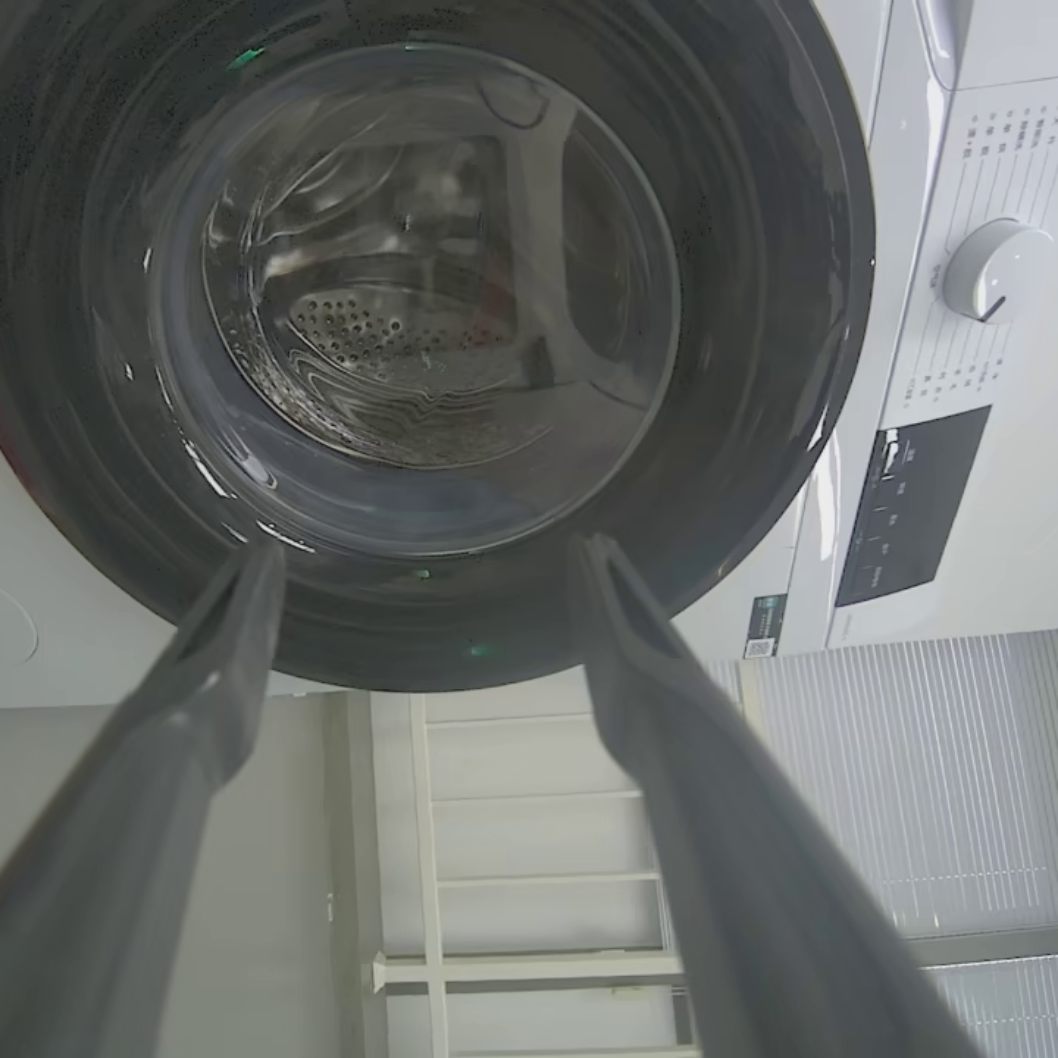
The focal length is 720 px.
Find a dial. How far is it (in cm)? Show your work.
Location: (995, 272)
Edge pixels: (972, 316), (1020, 222)
Span in the image = √((1020 − 972)² + (316 − 222)²) = 106 px
Real span ≈ 5.7 cm
Distance = focal length × real span ÷ span in the image = 720 × 5.7 ÷ 106 = 38.7 cm
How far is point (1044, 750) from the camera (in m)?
1.794
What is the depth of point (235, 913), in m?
1.250
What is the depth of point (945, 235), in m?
0.404
